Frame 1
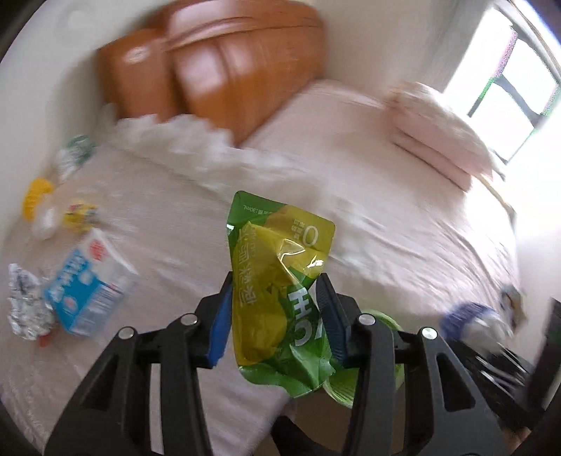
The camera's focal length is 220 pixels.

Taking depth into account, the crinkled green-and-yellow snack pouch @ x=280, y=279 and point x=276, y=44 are 91.3 cm apart.
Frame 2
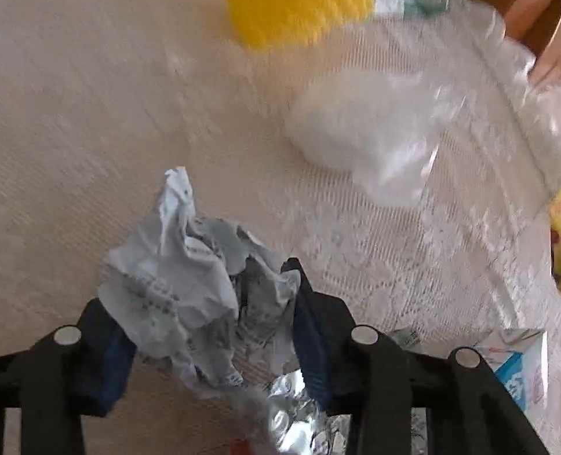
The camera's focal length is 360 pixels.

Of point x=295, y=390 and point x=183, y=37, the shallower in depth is point x=295, y=390.
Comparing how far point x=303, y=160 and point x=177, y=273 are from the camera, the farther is point x=303, y=160.
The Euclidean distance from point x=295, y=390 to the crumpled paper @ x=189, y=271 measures 5.2 cm.
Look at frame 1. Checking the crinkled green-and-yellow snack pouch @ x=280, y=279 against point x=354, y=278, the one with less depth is the crinkled green-and-yellow snack pouch @ x=280, y=279.
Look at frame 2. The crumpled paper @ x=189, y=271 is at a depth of 8.8 cm.
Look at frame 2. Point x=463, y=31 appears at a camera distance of 25.9 cm.
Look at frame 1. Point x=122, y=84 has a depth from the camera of 26.7 cm.
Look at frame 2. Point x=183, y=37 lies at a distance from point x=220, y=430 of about 20.0 cm.
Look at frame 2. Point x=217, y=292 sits 8.7 cm from the camera.
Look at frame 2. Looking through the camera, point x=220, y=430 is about 14.1 cm away.
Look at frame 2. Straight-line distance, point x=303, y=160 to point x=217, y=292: 10.6 cm.
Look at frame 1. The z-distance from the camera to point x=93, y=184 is 25.5 cm.
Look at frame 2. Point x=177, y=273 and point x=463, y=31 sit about 32.0 cm from each other.
